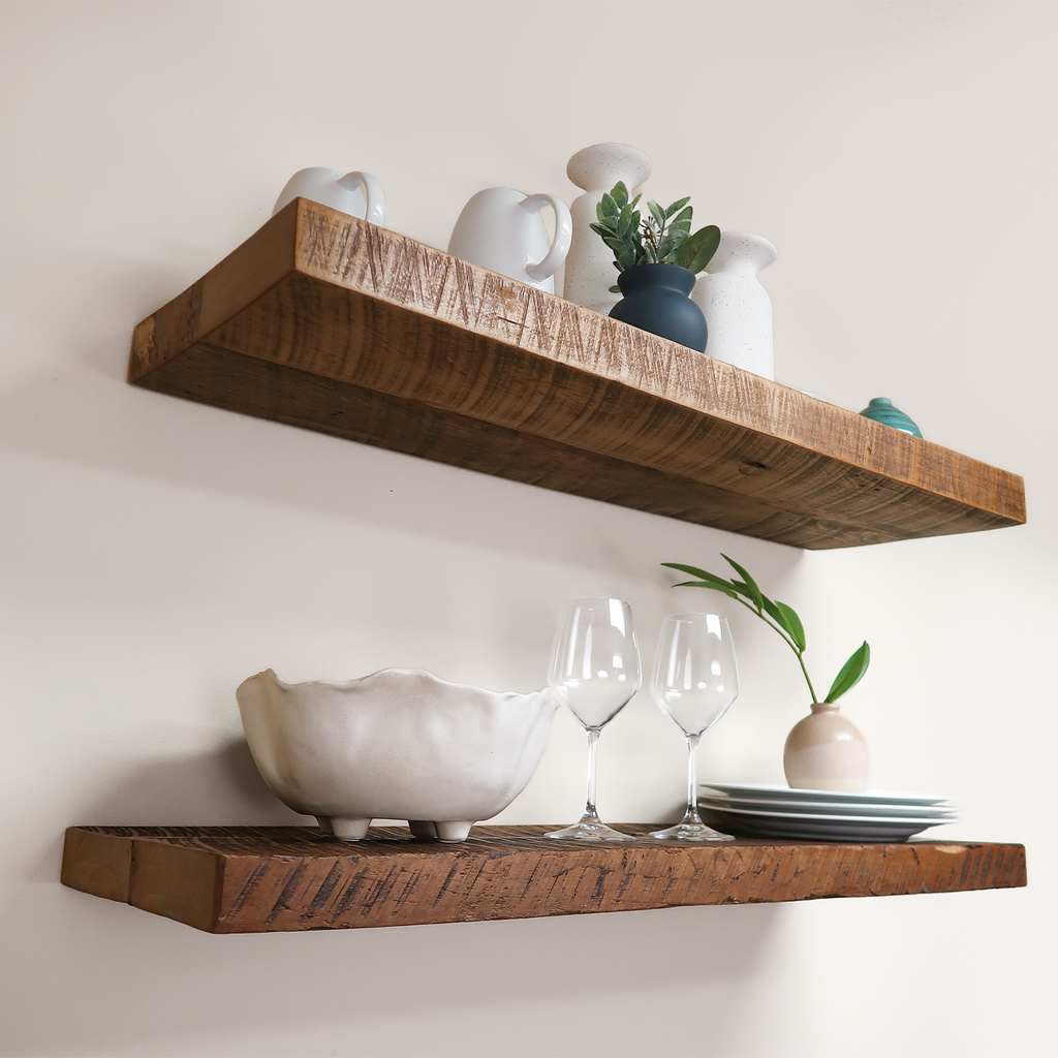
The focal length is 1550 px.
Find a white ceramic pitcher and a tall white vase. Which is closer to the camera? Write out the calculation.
White ceramic pitcher: at (514, 235), depth ≈ 135.2 cm
Tall white vase: at (583, 215), depth ≈ 156.4 cm
Depths: 135.2 < 156.4
Closer: white ceramic pitcher
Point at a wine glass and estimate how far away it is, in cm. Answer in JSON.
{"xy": [593, 686], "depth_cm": 139.4}
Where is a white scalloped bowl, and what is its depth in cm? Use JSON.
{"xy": [394, 748], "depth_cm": 121.9}
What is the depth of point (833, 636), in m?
1.907
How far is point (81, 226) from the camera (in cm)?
134.8
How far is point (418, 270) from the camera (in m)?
1.199
